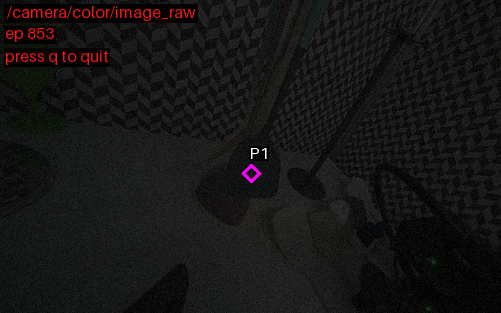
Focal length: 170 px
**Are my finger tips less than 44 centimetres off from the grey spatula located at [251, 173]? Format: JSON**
{"answer": true}

